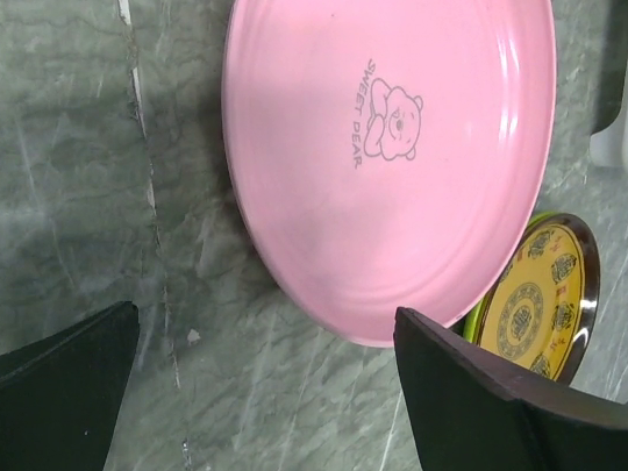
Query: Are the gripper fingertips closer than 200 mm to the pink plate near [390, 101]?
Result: yes
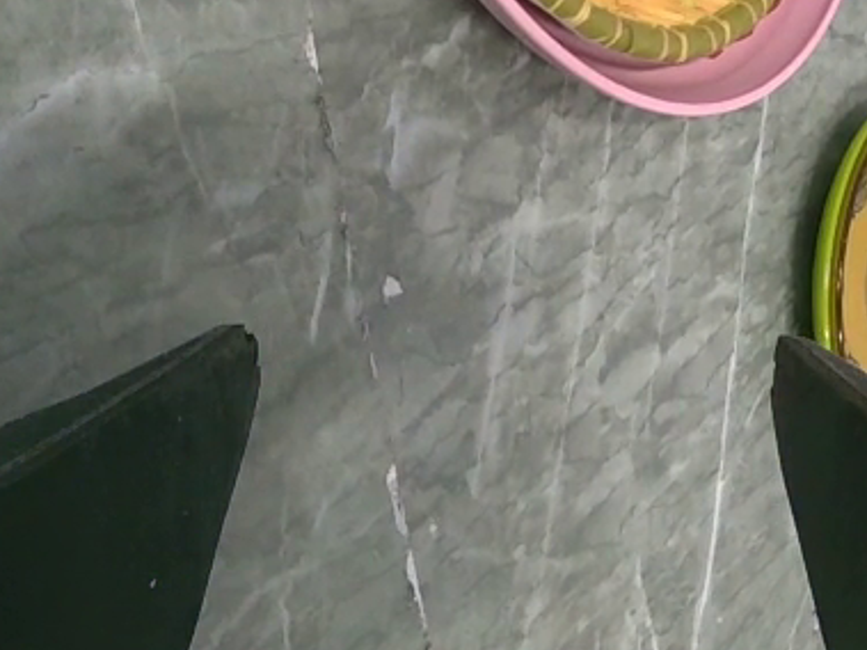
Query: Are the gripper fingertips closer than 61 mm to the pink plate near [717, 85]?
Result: no
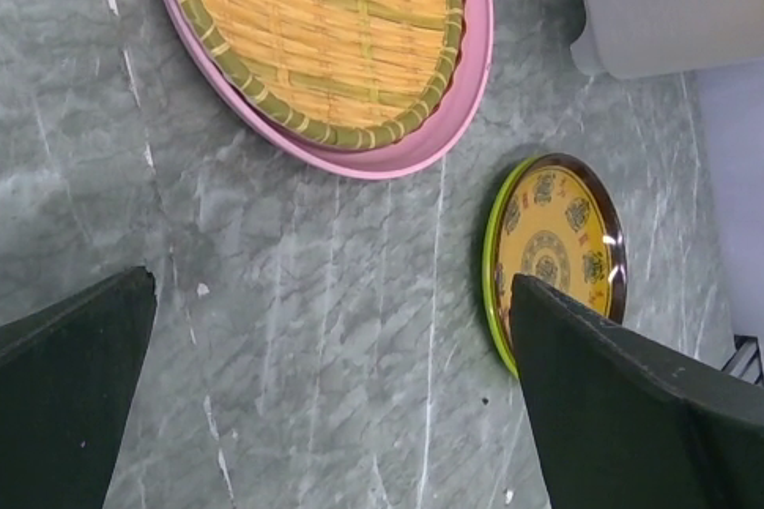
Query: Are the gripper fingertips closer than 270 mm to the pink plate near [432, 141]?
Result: yes
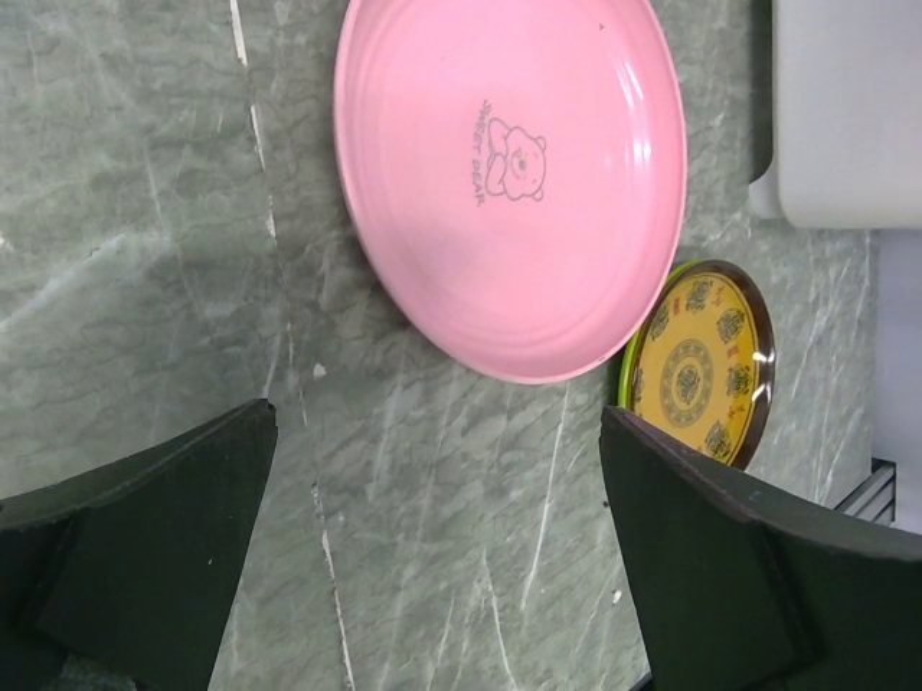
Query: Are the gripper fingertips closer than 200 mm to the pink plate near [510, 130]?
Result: yes
